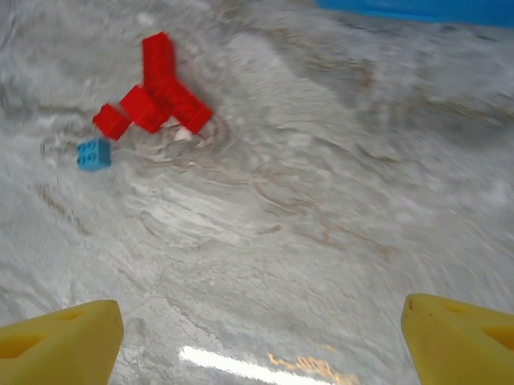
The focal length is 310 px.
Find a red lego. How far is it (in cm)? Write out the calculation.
Position in the image: (111, 122)
Edges: (99, 112), (123, 132)
Span in the image = √((123 − 99)² + (132 − 112)²) = 31 px
Actual span ≈ 3.6 cm
Depth = focal length × actual span ÷ span in the image = 310 × 3.6 ÷ 31 = 36.0 cm
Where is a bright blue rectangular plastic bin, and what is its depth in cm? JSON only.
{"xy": [486, 15], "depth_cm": 24.1}
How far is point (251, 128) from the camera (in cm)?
32.6
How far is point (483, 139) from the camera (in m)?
0.256
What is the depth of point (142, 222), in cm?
35.0
